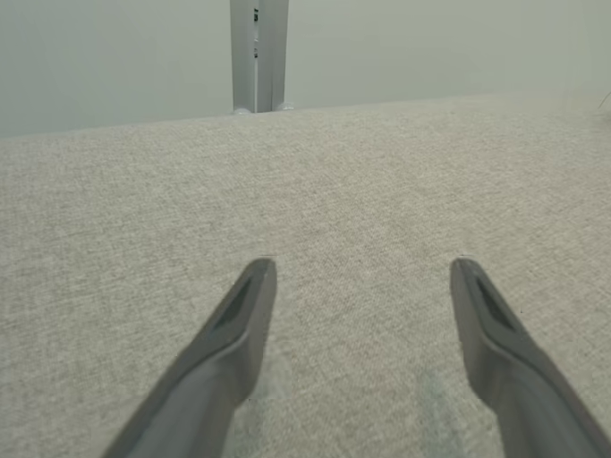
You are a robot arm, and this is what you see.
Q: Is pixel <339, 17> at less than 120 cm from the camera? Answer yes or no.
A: Yes
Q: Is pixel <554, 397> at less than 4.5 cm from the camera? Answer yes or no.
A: No
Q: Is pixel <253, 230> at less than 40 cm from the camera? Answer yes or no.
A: Yes
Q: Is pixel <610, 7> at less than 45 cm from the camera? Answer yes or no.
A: No
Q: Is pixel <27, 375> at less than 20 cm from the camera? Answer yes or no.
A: Yes
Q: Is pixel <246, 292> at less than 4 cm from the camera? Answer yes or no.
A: No
